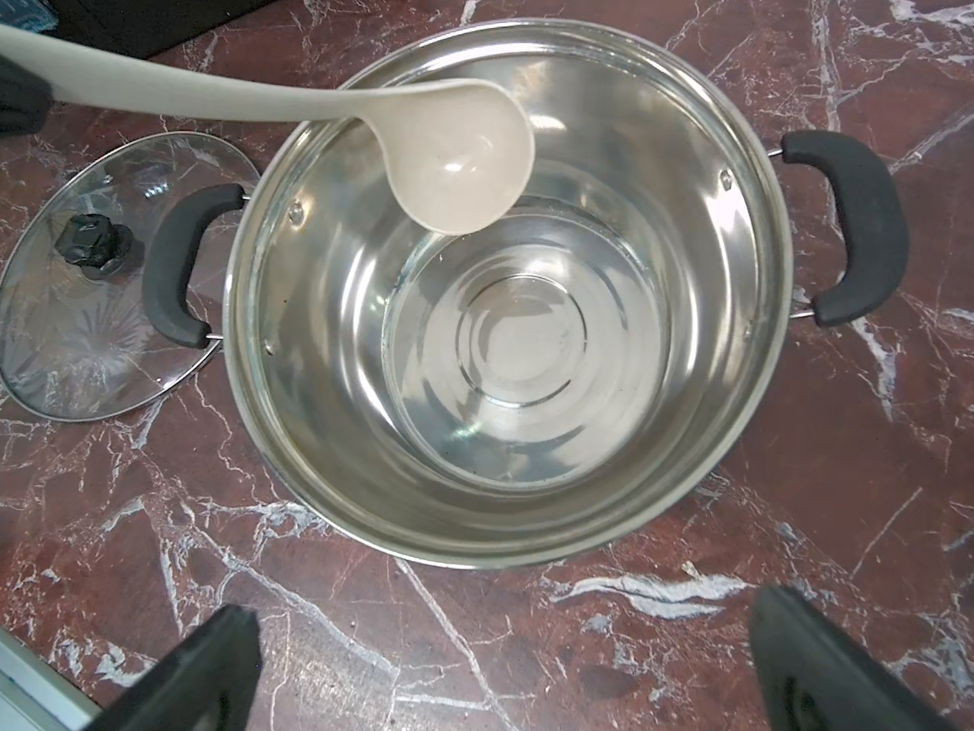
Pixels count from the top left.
Q: How far ahead of the fingertips is the pot at column 302, row 359, measured along the gripper's pointing direction (cm)?
A: 17.7 centimeters
Q: How far ahead of the fingertips is the ladle at column 463, row 166, measured along the gripper's pointing direction (cm)?
A: 23.9 centimeters
Q: Does the hand have to go higher or lower in its camera image to point at the ladle at column 463, row 166?
A: up
Q: Is it a move to the right to line the TCP up with the pot at column 302, row 359? (Y/N)
A: N
Q: Camera view: the ladle at column 463, row 166 left or right of the gripper?
A: left
